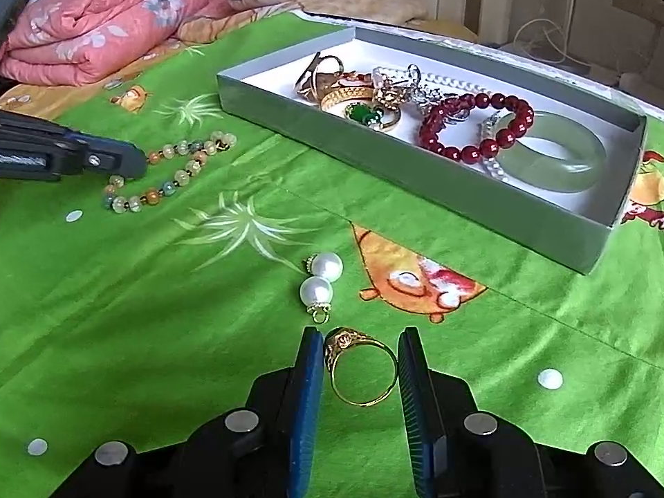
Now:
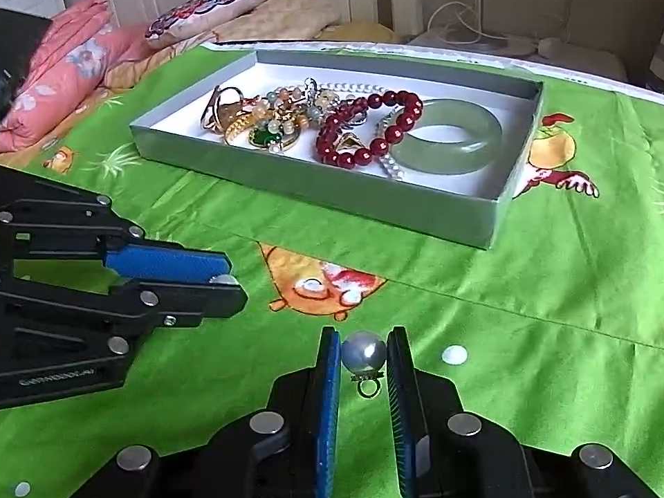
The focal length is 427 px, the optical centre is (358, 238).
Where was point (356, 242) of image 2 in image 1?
[456, 242]
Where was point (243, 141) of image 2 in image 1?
[340, 113]
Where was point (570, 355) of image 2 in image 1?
[656, 397]
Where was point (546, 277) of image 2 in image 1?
[639, 314]
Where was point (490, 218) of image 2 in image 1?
[597, 243]
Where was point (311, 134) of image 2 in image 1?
[413, 122]
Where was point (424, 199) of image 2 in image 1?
[531, 210]
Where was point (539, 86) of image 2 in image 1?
[642, 119]
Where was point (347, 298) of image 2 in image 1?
[445, 300]
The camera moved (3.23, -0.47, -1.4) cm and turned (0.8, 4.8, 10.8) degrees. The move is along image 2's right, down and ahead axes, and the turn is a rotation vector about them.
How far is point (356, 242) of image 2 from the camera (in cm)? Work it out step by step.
Match in image 1: (456, 242)
Lens distortion: small
Corrected for the turn = (456, 242) rotated by (-0.8, -4.8, -10.8) degrees = (419, 233)
Disparity in x = 419 - 356 = 63 px
Pixels from centre = 419 - 358 = 61 px
Depth = (focal length * move right - pixels from centre * move ahead) / disparity = (427 * 3.23 - 61 * (-1.4)) / 63 = (1379.21 - (-85.4)) / 63 = 1464.61 / 63 = 23.2 cm
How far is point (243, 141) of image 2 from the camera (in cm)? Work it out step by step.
Match in image 1: (340, 113)
Lens distortion: small
Corrected for the turn = (340, 113) rotated by (-0.8, -4.8, -10.8) degrees = (282, 127)
Disparity in x = 282 - 243 = 39 px
Pixels from centre = 282 - 358 = -76 px
Depth = (focal length * move right - pixels from centre * move ahead) / disparity = (427 * 3.23 - (-76) * (-1.4)) / 39 = (1379.21 - 106.4) / 39 = 1272.81 / 39 = 32.6 cm
